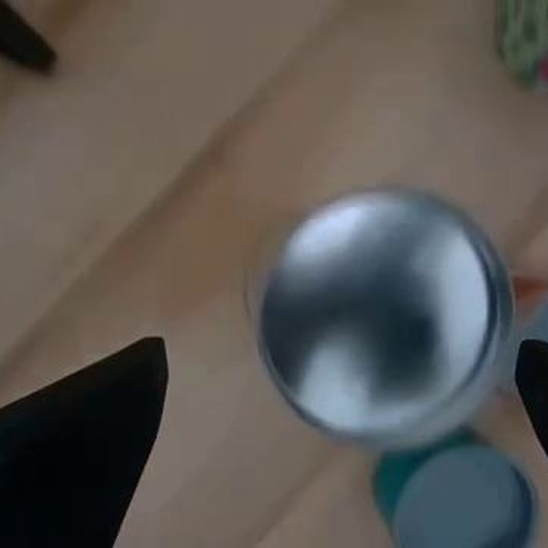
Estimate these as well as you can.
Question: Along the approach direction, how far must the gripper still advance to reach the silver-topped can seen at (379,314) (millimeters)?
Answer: 20 mm

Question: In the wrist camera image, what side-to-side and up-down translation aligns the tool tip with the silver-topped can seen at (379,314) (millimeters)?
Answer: right: 9 mm, then up: 3 mm

